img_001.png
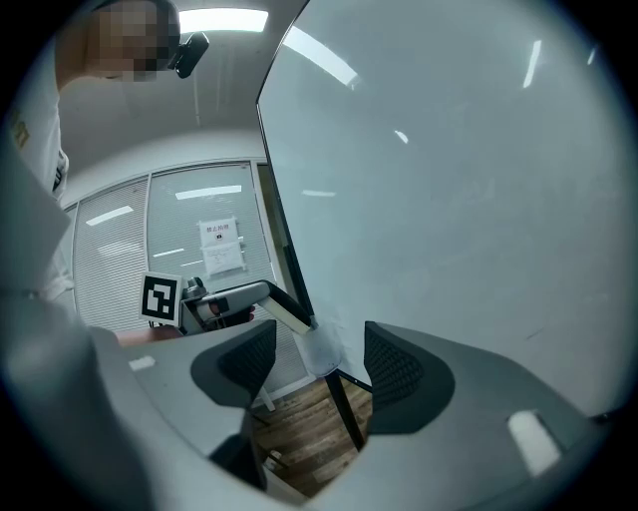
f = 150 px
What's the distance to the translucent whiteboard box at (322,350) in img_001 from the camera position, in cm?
24.0 cm
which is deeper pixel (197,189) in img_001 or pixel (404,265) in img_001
Pixel (197,189) in img_001
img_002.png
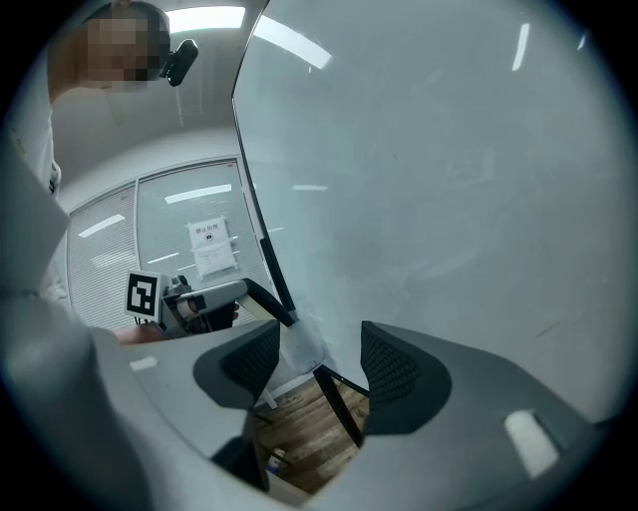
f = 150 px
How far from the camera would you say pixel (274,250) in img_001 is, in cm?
136.7 cm
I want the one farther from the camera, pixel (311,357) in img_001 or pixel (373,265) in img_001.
Pixel (311,357) in img_001
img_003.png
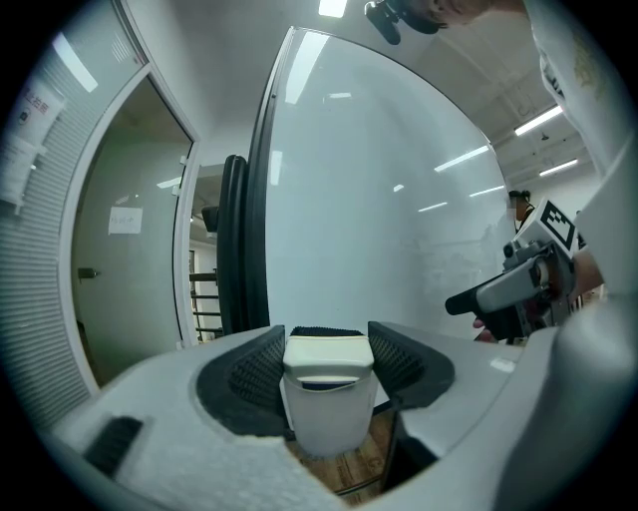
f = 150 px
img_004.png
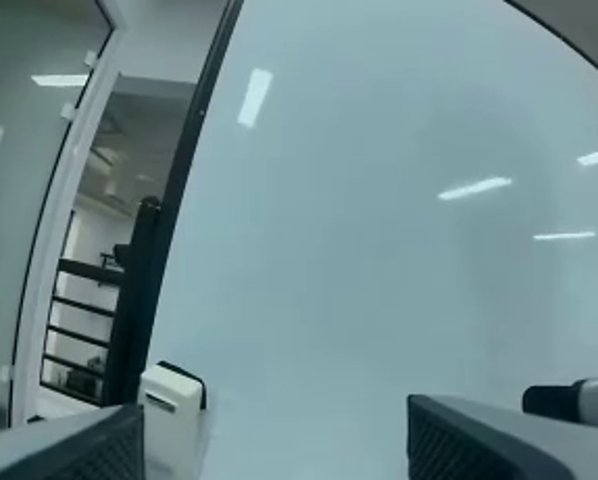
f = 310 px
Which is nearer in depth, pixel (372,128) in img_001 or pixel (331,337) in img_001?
Pixel (372,128) in img_001
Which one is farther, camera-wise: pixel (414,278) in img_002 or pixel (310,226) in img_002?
Pixel (310,226) in img_002
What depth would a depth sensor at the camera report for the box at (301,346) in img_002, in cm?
22.1 cm
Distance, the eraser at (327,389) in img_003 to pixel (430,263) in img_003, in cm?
19.9 cm
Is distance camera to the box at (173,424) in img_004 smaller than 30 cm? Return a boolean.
True
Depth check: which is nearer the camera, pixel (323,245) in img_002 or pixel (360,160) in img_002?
Pixel (360,160) in img_002
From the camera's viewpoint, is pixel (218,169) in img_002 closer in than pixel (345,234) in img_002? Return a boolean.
False
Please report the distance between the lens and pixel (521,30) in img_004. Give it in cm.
47.5 cm
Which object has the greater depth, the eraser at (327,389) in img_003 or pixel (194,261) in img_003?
Pixel (194,261) in img_003
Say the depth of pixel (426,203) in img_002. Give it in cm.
8.0 cm
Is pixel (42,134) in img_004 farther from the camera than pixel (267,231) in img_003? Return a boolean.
True
